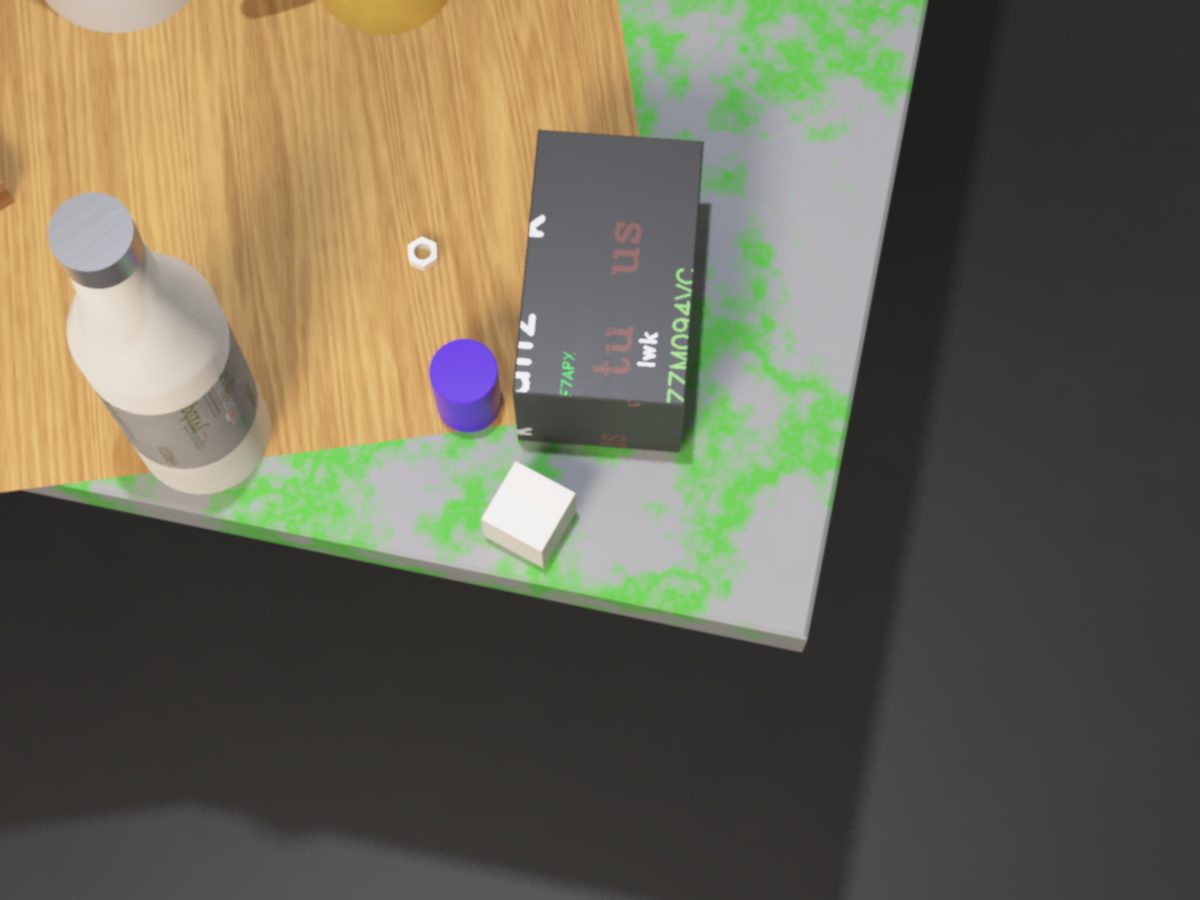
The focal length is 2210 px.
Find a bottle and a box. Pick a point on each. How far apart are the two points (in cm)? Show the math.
Bottle: pixel (158, 350), depth ~ 83.8 cm
Box: pixel (608, 291), depth ~ 94.3 cm
Gap in the image plane ~ 17.3 cm
Depth gap = 94.3 - 83.8 = 10.5 cm
Straight-line distance = sqrt(gap in the image plane**2 + depth gap**2) = sqrt(17.3**2 + 10.5**2) = 20.2 cm
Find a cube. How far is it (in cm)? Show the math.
Location: (529, 514)
Edge pixels: (509, 549), (549, 479)
Size in pixels = sqrt((549 - 509)**2 + (549 - 479)**2) = 81 px
True size ~ 3.5 cm
Depth = focal length * true size / size in pixels = 2210 * 3.5 / 81 = 95.5 cm
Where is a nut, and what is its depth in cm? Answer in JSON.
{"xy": [423, 245], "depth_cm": 101.8}
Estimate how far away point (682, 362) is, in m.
0.93
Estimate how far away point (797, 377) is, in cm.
100.3
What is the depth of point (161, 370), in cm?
84.6
